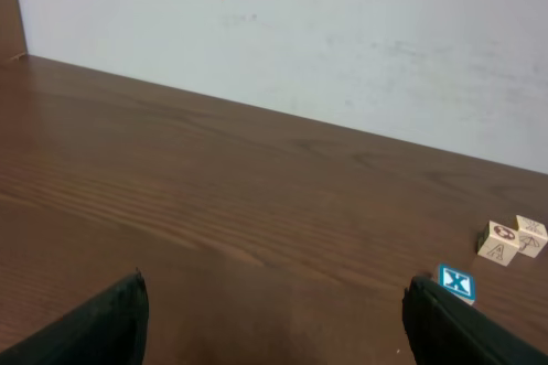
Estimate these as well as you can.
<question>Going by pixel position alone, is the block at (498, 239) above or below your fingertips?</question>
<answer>above</answer>
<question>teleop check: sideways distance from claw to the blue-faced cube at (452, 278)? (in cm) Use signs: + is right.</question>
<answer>+15.0</answer>
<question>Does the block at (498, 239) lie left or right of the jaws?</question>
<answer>right</answer>
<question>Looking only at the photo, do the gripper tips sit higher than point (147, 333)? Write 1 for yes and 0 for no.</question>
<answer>1</answer>
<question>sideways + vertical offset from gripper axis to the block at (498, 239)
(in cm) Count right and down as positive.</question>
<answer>+22.8, +15.6</answer>
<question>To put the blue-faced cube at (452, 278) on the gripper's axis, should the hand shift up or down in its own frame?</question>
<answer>down</answer>
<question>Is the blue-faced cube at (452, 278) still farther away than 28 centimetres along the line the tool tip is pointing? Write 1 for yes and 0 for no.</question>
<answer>0</answer>
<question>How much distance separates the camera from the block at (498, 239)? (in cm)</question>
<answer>36.6</answer>
